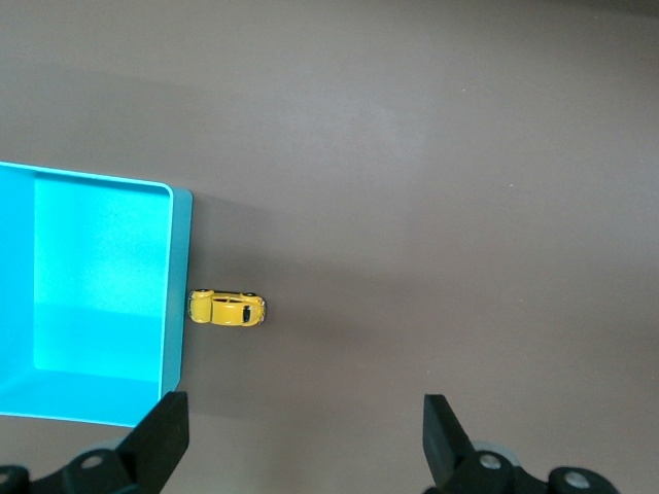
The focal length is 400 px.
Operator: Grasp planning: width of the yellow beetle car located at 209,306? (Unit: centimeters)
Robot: Roughly 4.5 cm.
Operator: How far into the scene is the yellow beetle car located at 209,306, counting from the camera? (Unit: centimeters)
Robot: Close to 56.8 cm.
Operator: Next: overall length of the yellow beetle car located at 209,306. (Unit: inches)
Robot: 4.3 in or so.
